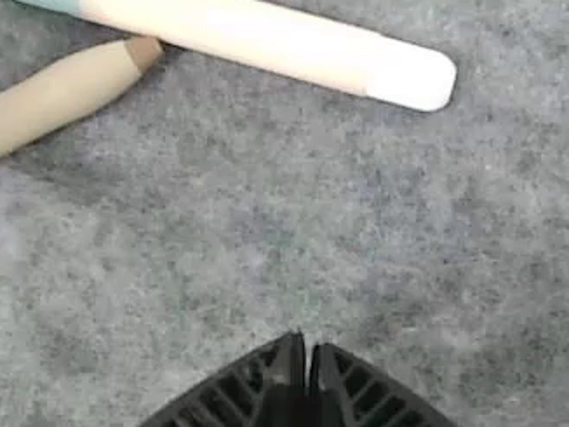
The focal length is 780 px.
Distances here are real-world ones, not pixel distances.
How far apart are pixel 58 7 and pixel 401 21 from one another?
6.8cm

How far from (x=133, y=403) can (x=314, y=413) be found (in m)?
0.039

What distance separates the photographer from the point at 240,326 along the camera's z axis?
0.147 m

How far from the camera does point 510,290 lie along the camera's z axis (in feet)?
0.460

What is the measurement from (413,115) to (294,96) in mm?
24

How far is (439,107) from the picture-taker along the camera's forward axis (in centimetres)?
15.0

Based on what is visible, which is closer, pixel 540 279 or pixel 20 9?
pixel 540 279

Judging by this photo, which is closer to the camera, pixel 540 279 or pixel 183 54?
pixel 540 279

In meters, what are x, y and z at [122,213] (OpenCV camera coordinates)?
(-0.031, 0.000, 0.156)

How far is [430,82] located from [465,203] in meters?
0.023

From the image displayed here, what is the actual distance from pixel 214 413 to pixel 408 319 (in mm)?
45

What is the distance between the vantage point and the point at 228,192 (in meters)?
0.153

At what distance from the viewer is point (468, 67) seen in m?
0.151

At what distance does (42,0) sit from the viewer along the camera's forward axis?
0.535 feet

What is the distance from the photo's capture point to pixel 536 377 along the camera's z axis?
0.136m

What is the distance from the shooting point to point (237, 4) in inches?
6.05

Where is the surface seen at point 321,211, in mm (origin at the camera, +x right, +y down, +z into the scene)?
(7, 0, 150)

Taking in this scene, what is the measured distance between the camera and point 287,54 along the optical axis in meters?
0.150

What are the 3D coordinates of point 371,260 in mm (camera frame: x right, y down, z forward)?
(16, 9, 146)

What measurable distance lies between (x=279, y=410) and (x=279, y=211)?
46mm
